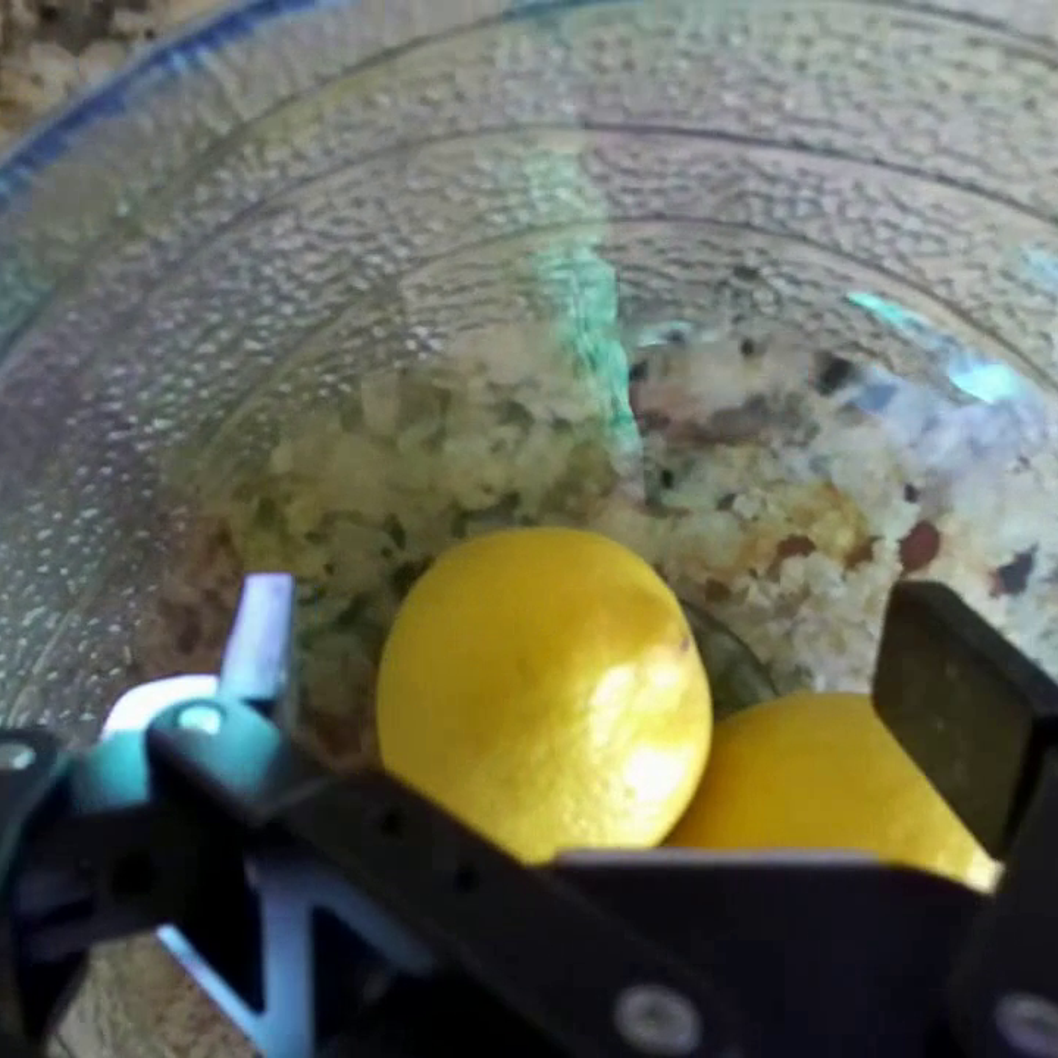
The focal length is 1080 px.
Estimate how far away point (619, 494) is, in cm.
23.1
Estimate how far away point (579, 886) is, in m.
0.090
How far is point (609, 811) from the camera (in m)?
0.176
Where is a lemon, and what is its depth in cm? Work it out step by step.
Position in the image: (544, 695)
Edge pixels: (409, 594), (695, 785)
Apparent size = sqrt((695 - 409)^2 + (785 - 594)^2) = 344 px
True size: about 5.9 cm
Distance from the camera = focal length * true size / apparent size = 1080 * 5.9 / 344 = 18.5 cm
